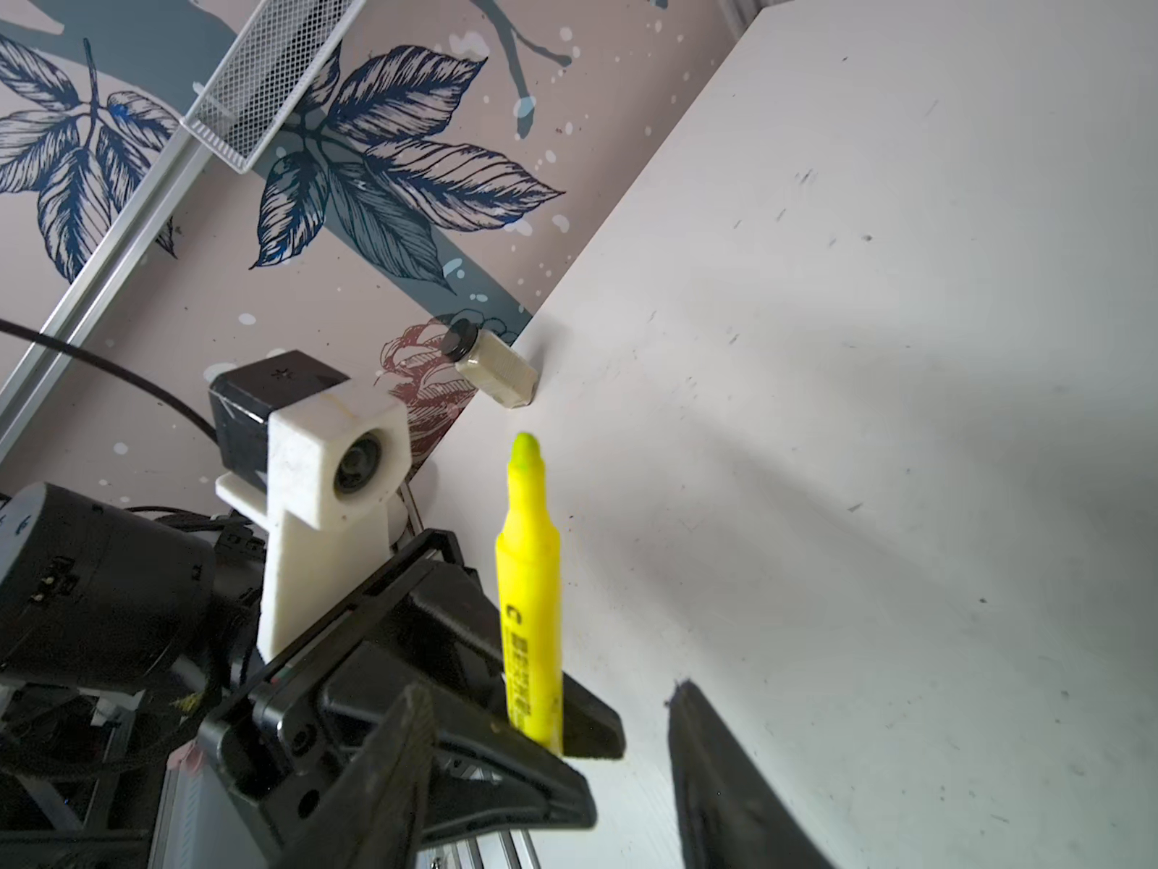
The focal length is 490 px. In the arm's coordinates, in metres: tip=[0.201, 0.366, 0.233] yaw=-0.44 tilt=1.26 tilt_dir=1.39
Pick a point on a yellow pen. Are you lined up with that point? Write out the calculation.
Yellow pen: pixel (530, 541)
Where the gripper would land if lowered straight down: (841, 797)
Error right in the picture ~ 0.004 m
Error up in the picture ~ 0.027 m
Picture right, in the arm's axes = (cos(yaw), sin(yaw)) = (cos(-0.44), sin(-0.44)) = (0.905, -0.426)
Picture up, in the arm's axes = (-sin(yaw), cos(yaw)) = (0.426, 0.905)
Move = error right * picture right + error up * picture up = 0.004 * (0.905, -0.426) + 0.027 * (0.426, 0.905) = (0.015, 0.023) m
Target = tip + move = (0.201, 0.366) + (0.015, 0.023) = (0.216, 0.389) m
Distance to move = sqrt(0.015**2 + 0.023**2) = 0.027 m
Lined up (within 0.02 m)? 0.027 >= 0.02, so no
